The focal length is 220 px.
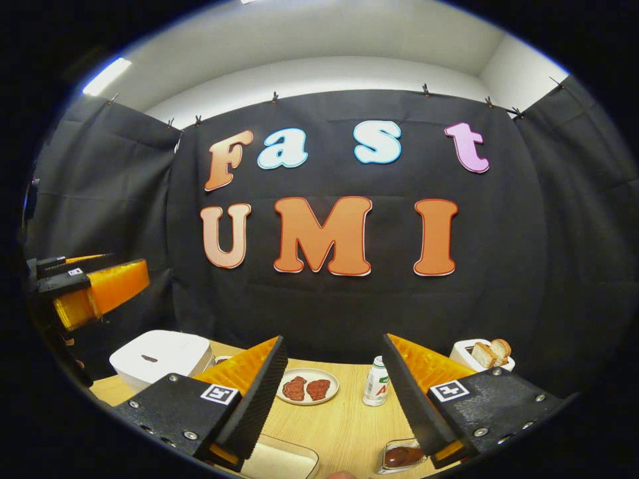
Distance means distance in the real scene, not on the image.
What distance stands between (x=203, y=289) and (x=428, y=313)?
0.938m

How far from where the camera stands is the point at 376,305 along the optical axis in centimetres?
70.6

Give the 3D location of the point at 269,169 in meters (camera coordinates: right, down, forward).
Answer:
(-0.201, -0.320, 0.804)

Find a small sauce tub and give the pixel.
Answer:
[401,457]

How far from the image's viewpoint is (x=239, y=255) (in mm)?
801

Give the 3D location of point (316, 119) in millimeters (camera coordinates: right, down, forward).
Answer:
(-20, -582, 782)

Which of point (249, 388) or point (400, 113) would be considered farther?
point (400, 113)

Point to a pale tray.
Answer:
(283, 460)

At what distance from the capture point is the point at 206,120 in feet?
2.852

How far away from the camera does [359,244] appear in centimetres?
73.4

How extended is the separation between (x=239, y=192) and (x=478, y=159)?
1008 millimetres

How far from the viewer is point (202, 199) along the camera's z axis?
84.8cm

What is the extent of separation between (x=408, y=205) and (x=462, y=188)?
248mm

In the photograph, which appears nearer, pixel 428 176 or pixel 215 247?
pixel 428 176

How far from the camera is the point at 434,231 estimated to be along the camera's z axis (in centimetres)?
67.9

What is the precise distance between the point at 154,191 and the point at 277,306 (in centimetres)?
91.6

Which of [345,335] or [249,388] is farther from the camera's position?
[345,335]

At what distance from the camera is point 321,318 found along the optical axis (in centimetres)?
74.5

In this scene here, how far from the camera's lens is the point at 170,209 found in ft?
2.830
